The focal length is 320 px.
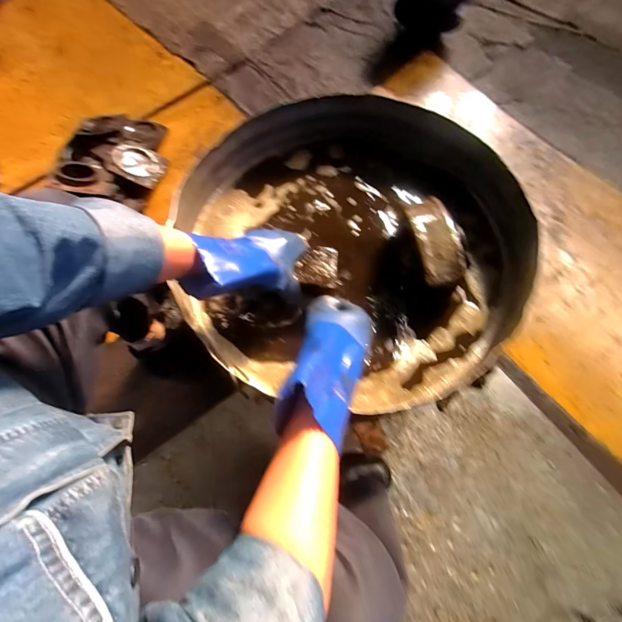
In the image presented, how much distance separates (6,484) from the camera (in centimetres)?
20.2

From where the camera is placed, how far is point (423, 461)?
748 mm

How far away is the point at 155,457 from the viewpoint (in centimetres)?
75.9

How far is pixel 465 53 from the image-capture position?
1.312 metres

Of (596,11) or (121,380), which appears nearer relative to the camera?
(121,380)

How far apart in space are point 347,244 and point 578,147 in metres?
1.111

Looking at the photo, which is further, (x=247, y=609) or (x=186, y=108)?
(x=186, y=108)

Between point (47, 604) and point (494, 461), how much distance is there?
82.2 cm

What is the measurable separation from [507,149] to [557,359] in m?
0.706

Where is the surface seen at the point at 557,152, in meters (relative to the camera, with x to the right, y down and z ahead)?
(0.858, -0.552, 1.123)

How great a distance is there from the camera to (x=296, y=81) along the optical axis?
131.6cm

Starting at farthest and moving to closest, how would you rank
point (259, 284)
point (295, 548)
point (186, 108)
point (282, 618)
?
point (186, 108)
point (259, 284)
point (295, 548)
point (282, 618)

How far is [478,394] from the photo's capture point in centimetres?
78.2

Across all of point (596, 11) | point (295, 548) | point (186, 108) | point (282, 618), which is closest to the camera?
point (282, 618)

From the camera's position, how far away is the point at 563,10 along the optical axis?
4.747 feet

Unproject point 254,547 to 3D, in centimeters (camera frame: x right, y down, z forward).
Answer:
(-4.3, 17.9, 24.5)

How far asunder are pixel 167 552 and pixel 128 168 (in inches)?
42.27

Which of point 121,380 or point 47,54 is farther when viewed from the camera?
point 47,54

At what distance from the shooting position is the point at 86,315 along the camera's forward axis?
45.4 centimetres

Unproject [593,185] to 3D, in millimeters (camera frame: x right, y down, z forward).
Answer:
(935, -415, 1070)

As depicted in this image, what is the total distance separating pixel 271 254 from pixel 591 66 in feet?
5.700

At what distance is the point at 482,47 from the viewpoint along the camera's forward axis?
1.365m

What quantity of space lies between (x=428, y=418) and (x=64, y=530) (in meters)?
0.722
